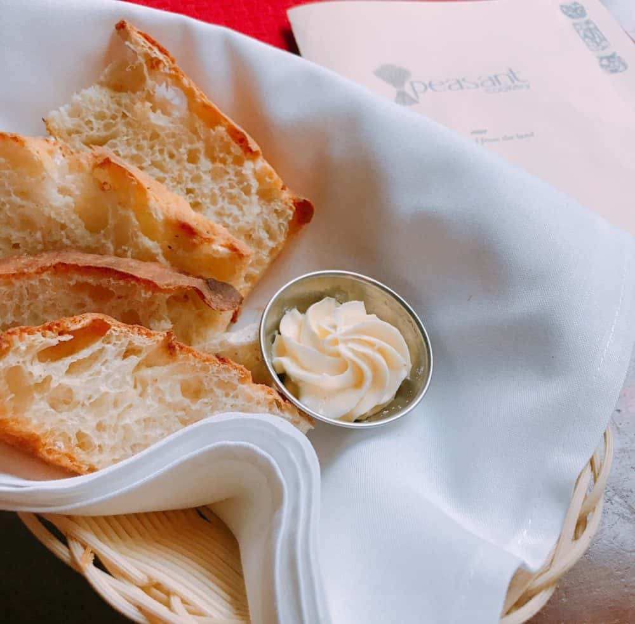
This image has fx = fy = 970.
**Planning a pinch grasp on the small stainless steel ramekin: how wide is it? (Unit: m)**
0.063

**Determine the distance from the whipped butter swirl located at column 340, row 359 to the slice of focaccia bread located at column 184, row 145. (Unit: m)**
0.100

**For a two-finger grasp, how wide is the whipped butter swirl? (Unit: m)**
0.045

**What is the true length of the slice of focaccia bread located at column 184, row 145, not its size in pixels? (Unit: m)**
0.089

**What's the camera depth reading for the whipped butter swirl? (Unit: m)**
0.327

